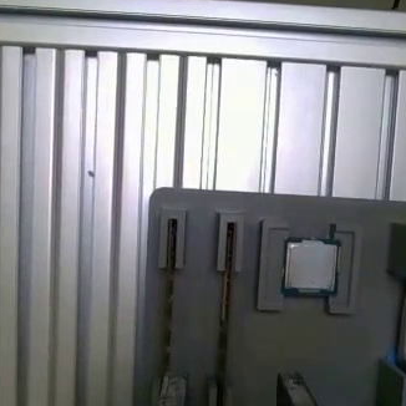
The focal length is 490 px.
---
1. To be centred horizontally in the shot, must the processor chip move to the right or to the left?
left
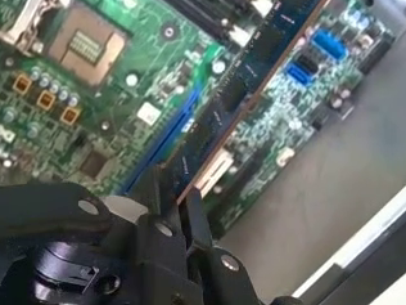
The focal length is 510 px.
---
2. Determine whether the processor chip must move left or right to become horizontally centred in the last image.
right
